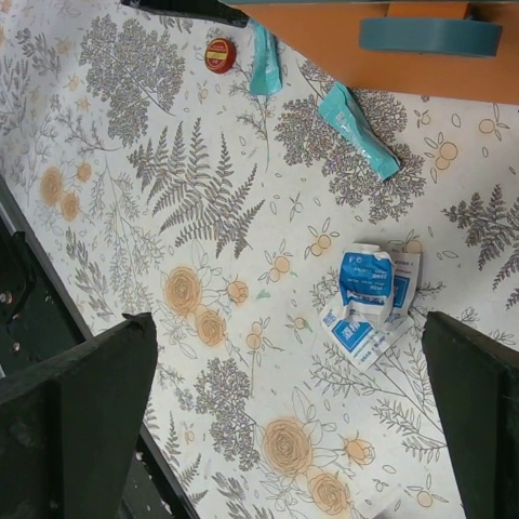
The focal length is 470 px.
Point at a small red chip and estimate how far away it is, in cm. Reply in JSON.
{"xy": [222, 51], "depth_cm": 35.9}
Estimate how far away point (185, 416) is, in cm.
37.9
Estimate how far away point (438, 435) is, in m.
0.274
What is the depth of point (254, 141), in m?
0.348
